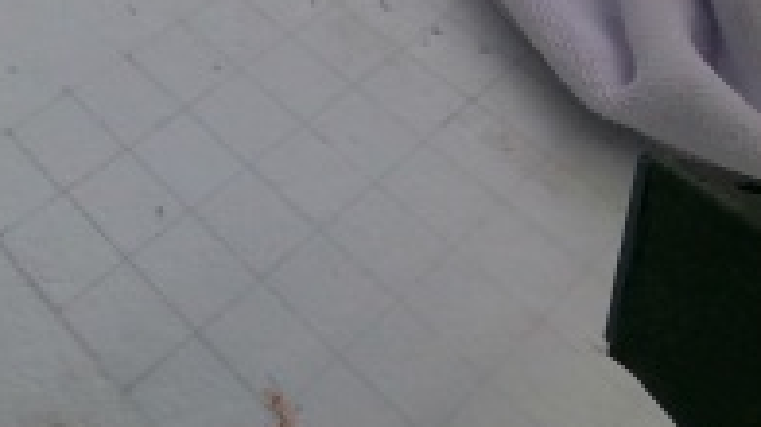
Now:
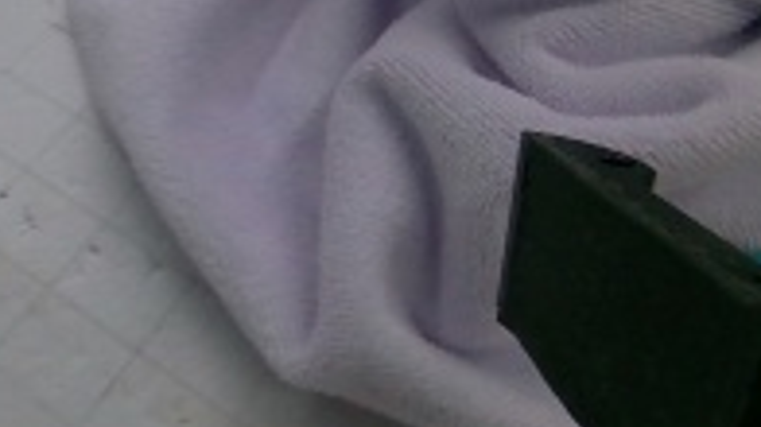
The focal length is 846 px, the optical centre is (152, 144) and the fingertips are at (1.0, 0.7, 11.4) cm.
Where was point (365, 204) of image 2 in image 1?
[658, 5]
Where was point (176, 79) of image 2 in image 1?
out of view
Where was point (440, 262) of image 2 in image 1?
[720, 40]
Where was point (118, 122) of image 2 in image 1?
out of view
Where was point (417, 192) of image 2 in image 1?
out of view
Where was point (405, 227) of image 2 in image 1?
[690, 18]
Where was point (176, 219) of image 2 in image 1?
[515, 5]
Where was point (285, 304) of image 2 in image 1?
[605, 64]
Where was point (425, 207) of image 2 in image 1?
[702, 7]
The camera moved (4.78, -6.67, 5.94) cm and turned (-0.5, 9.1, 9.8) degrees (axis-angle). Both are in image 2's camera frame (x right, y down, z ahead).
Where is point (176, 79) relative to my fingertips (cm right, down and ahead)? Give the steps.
Match in image 1: out of view, so can't triangulate
Depth by eye ~ 19.6 cm
Right of the camera = (x - centre x) * depth / focal length = (176 - 152) * 19.6 / 846 = 0.6 cm
Down from the camera = (y - centre y) * depth / focal length = (79 - 144) * 19.6 / 846 = -1.5 cm
Offset = (right, down, depth) - fingertips = (0.6, -1.5, 19.6) - (1.0, 0.7, 11.4) = (-0.4, -2.2, 8.2) cm
Would the fingertips close on that exact spot? no
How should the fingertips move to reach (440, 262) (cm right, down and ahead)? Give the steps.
Match in image 1: (720, 40)
Lens distortion: small
Without the rotation = (720, 40) rotated by (0.5, -9.1, -9.8) degrees = (520, -35)
Parallax in y = -35 - 262 = -297 px
Pixels from centre = -35 - 144 = -179 px
Depth = (focal length * move down - pixels from centre * move ahead) / parallax = (846 * (-6.67) - (-179) * 5.94) / (-297) = (-5642.82 - (-1063.26)) / (-297) = -4579.56 / (-297) = 15.4 cm
Right of the camera = (x - centre x) * depth / focal length = (440 - 152) * 15.4 / 846 = 5.2 cm
Down from the camera = (y - centre y) * depth / focal length = (262 - 144) * 15.4 / 846 = 2.1 cm
Offset = (right, down, depth) - fingertips = (5.2, 2.1, 15.4) - (1.0, 0.7, 11.4) = (4.2, 1.4, 4.0) cm
Would the fingertips close on that exact spot? no
